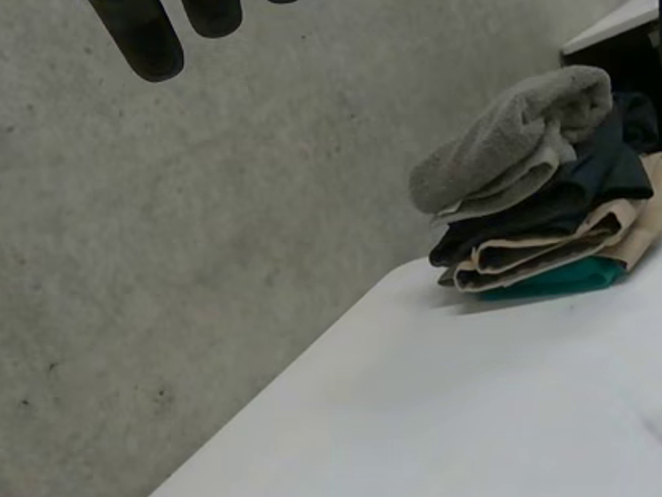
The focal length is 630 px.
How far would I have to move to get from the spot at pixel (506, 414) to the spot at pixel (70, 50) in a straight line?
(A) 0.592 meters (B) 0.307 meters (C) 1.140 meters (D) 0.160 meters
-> (A) 0.592 meters
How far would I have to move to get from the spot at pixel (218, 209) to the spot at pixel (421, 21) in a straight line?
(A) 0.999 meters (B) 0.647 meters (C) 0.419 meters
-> (B) 0.647 meters
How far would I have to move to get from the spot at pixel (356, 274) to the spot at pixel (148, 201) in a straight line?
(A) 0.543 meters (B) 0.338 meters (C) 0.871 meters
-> (B) 0.338 meters
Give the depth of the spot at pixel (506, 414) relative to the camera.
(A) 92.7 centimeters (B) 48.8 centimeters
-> (B) 48.8 centimeters
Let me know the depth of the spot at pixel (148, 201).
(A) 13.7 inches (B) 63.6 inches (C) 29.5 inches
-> (C) 29.5 inches
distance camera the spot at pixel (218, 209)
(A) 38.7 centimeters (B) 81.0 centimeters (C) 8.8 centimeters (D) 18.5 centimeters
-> (B) 81.0 centimeters
